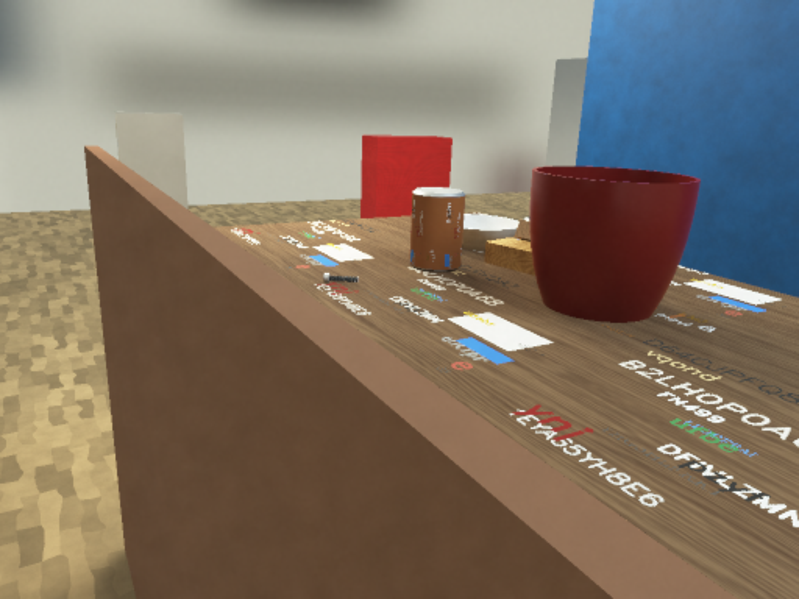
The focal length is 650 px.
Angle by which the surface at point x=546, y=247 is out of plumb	9 degrees
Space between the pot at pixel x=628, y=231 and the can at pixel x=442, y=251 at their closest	0.12 m
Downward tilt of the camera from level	17 degrees
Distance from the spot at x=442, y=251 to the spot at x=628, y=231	0.29 m
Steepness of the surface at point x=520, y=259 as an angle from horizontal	89 degrees
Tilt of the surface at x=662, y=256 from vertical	9 degrees
